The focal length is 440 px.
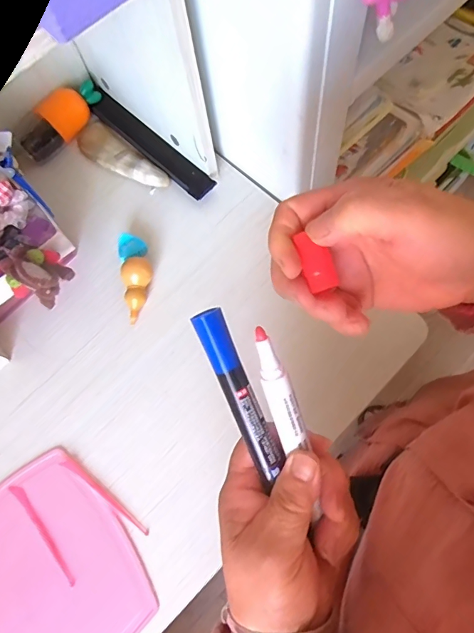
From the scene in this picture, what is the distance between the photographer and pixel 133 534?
0.39 m

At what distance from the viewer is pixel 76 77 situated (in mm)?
529

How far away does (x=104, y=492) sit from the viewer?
399 mm

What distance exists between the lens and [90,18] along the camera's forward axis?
0.24 m

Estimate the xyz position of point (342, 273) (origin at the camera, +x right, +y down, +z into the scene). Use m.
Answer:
(0.060, -0.024, 0.246)

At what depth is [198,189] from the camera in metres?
0.49

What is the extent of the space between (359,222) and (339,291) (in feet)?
0.20

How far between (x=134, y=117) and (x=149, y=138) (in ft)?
0.12

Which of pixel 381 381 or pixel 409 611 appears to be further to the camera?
pixel 381 381

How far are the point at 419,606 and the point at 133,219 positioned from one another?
428 millimetres

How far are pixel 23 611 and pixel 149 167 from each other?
454 mm

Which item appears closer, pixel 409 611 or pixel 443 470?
pixel 409 611

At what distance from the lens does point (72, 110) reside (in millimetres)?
517

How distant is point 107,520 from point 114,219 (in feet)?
1.01

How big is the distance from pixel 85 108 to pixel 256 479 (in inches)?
19.22

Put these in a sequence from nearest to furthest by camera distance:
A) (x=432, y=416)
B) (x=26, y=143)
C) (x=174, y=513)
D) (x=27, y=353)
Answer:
(x=432, y=416) < (x=174, y=513) < (x=27, y=353) < (x=26, y=143)

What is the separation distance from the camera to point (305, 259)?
0.22 metres

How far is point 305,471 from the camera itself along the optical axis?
216 millimetres

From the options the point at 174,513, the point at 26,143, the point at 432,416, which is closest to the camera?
the point at 432,416

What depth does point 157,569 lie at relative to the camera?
377 millimetres

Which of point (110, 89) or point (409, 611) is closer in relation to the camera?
point (409, 611)

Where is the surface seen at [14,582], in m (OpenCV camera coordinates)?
(-0.193, 0.231, 0.379)

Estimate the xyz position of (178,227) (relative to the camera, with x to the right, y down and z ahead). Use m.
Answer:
(-0.065, -0.100, 0.488)
